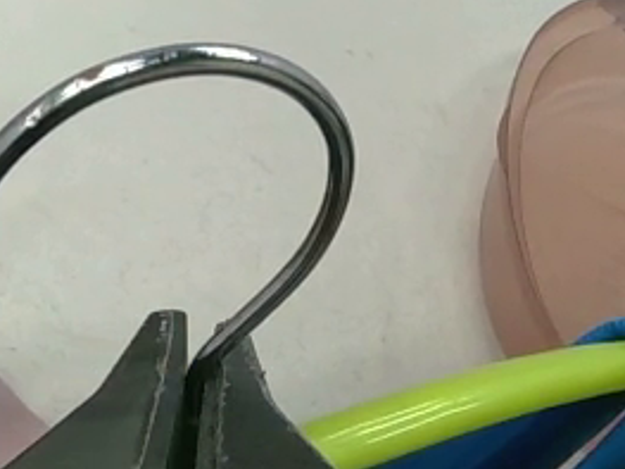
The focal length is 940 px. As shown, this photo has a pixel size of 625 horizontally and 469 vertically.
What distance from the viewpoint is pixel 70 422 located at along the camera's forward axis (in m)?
0.10

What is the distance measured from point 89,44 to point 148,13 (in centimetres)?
6.3

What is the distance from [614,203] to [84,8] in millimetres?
452

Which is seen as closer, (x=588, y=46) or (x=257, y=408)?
(x=257, y=408)

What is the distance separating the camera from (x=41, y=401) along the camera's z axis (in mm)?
556

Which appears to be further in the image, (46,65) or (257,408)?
(46,65)

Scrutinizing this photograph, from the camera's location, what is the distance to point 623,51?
776 millimetres

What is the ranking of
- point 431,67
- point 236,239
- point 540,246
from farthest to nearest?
point 431,67, point 540,246, point 236,239

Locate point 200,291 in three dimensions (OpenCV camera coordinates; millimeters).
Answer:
(-76, 38, 627)

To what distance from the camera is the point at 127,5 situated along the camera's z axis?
0.76 m

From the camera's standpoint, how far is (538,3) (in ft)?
2.91

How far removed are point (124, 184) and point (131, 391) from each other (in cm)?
56.9

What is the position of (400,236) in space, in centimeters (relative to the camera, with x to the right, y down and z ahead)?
(6.3, 0.2, 69.5)

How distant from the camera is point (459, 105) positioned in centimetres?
78.7

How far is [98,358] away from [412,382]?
8.14 inches

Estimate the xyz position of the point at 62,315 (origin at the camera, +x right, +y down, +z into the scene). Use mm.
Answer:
(-161, 52, 591)

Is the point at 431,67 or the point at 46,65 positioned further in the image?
the point at 431,67

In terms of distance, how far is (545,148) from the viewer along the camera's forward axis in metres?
0.76

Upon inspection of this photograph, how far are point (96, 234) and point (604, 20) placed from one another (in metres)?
0.42

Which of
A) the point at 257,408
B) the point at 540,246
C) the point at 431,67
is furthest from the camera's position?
the point at 431,67

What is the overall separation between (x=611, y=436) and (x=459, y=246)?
49.2 centimetres

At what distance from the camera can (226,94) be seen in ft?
2.40

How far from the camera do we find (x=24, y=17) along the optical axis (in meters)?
0.72
